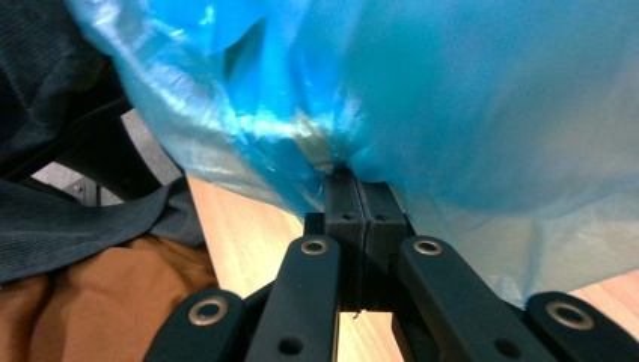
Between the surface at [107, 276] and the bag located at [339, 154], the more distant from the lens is the surface at [107, 276].
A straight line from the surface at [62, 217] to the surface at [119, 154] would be 11.7 cm long.
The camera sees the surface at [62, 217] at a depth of 37.5 cm.
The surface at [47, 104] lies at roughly 35.2 cm from the camera.
